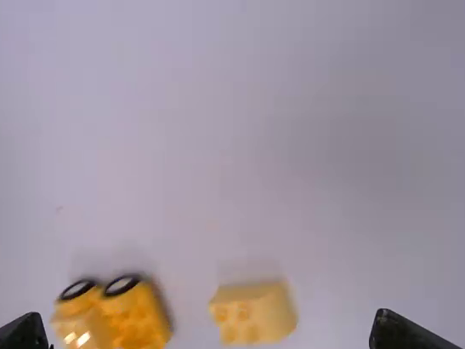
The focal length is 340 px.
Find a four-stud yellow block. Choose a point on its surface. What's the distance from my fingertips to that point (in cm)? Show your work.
Where the fingertips would meet: pixel (209, 330), depth ≈ 9.5 cm
Four-stud yellow block: pixel (253, 314), depth ≈ 19.9 cm
Ahead = object depth - fingertip depth = 19.9 - 9.5 = 10.4 cm
Right of the fingertips ≈ 2.7 cm
Down from the fingertips ≈ 2.9 cm
Straight-line distance = sqrt(ahead^2 + right^2 + down^2) = sqrt(10.4^2 + 2.7^2 + 2.9^2) = 11.1 cm
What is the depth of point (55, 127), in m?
0.23
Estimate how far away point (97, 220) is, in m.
0.25
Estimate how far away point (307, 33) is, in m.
0.15
